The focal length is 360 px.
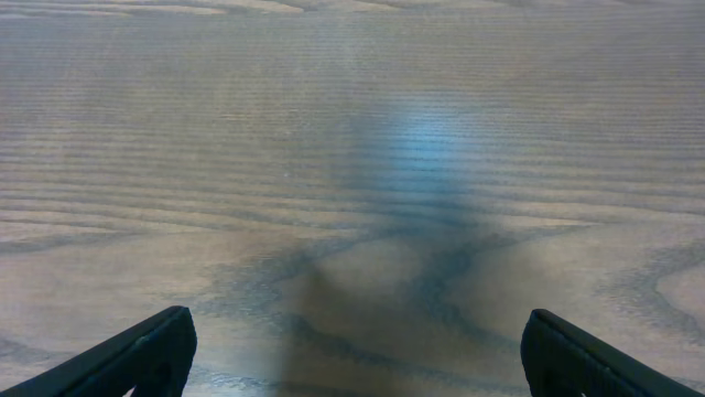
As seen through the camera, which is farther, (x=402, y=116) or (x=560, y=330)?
(x=402, y=116)

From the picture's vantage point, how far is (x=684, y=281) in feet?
0.597

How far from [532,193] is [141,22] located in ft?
1.011

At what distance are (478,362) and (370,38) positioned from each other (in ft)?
0.725

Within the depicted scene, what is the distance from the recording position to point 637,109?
0.228 meters

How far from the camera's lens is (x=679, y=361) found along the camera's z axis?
16.7cm

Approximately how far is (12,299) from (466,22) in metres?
0.332

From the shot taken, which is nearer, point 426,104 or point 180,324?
point 180,324

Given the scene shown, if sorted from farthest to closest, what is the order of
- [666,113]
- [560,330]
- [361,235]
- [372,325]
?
[666,113]
[361,235]
[372,325]
[560,330]

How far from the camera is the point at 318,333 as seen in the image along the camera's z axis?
176mm

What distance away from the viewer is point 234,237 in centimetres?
19.9

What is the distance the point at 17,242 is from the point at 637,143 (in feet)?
1.215

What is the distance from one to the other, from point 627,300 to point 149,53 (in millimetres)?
340

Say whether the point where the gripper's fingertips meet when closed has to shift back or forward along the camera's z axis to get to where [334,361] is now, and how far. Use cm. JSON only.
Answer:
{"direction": "forward", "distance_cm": 7.6}

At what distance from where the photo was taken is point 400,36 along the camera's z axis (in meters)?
0.261

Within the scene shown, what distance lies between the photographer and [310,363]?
0.171 metres

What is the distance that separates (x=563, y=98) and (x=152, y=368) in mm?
260

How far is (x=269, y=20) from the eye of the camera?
272 millimetres

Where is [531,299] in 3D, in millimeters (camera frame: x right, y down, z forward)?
(90, 51, 181)

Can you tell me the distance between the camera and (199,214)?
205 millimetres

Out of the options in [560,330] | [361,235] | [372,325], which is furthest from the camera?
[361,235]

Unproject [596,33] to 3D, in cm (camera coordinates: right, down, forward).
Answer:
(17.5, -12.0, 25.7)

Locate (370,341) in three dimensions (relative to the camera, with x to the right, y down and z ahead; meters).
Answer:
(0.008, 0.069, 0.174)

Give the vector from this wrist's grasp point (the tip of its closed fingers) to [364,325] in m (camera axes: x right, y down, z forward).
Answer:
(0.005, 0.029, 0.082)

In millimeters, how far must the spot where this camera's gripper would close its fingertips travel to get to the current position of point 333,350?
88

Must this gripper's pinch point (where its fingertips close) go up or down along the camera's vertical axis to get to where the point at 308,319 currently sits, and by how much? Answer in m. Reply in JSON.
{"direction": "down", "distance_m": 0.027}

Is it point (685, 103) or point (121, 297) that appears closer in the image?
point (121, 297)
